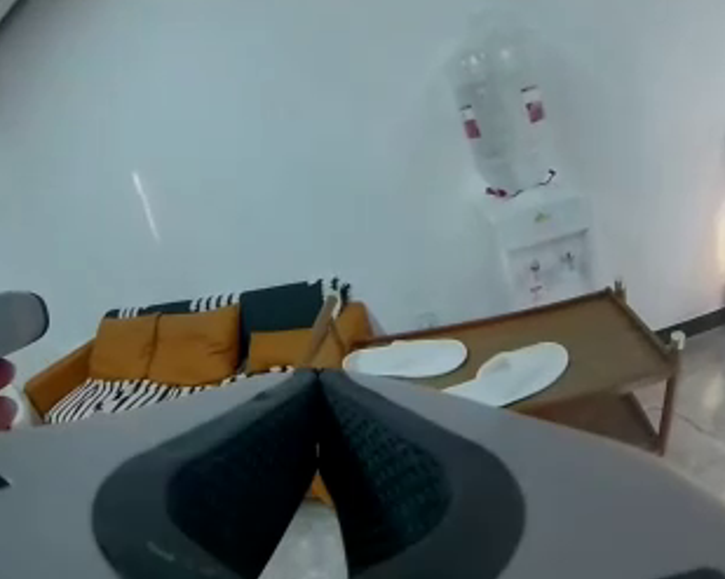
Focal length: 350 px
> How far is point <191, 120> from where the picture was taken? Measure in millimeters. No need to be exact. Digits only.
1326
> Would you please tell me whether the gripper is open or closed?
The gripper is closed, or very nearly so, with its fingertips together.
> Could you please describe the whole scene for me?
The view shows a room with a plain pale wall, a sofa with orange-brown cushions and black-and-white striped fabric, and a white water dispenser. A brown table in front holds a pair of white slippers. The gripper's two dark-padded fingers are in the foreground, and part of someone's fingers shows at the left edge.
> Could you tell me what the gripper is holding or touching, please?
Nothing that can be seen.
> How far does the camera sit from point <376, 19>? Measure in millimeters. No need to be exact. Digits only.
1030
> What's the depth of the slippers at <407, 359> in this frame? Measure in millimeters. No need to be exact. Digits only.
812
